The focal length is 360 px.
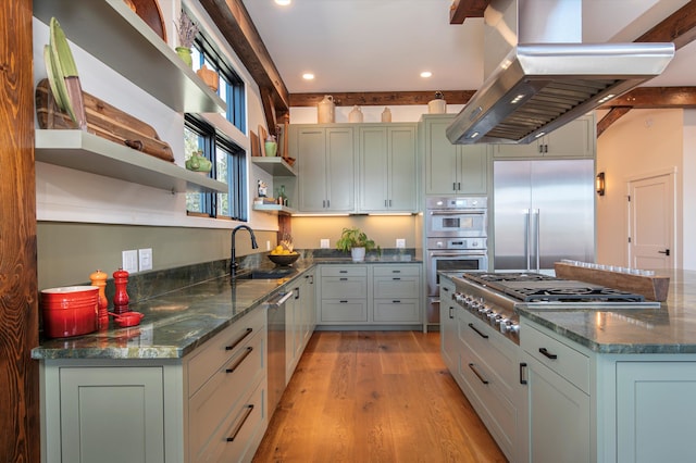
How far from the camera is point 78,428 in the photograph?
3.55 feet

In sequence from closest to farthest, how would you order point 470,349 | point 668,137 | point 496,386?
1. point 496,386
2. point 470,349
3. point 668,137

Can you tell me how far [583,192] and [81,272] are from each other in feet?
15.5

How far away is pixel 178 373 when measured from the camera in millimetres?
1072

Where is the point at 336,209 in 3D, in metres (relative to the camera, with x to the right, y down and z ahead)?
(-0.15, -0.29, 4.65)

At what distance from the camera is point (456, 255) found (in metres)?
4.26

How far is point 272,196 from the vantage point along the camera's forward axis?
4.57m

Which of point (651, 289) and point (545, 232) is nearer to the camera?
point (651, 289)

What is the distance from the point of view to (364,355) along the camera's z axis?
3.54m

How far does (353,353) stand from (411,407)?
116 centimetres

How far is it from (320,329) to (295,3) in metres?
3.45

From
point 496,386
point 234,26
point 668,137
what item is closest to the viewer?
point 496,386

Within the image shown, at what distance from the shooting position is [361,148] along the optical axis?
15.1 ft

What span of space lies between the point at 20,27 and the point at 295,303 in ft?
7.57

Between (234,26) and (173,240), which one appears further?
(234,26)

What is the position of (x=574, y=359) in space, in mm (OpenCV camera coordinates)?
(756, 426, 1197)

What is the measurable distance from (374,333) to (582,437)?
3.30 meters

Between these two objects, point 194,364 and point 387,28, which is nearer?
point 194,364

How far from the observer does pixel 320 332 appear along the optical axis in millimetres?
4422

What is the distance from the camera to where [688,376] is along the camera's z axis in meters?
1.09

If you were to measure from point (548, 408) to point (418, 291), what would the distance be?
2972 mm

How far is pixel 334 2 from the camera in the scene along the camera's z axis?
2900 mm

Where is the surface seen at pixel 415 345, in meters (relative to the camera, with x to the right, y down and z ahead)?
(0.73, 1.23, 3.87)
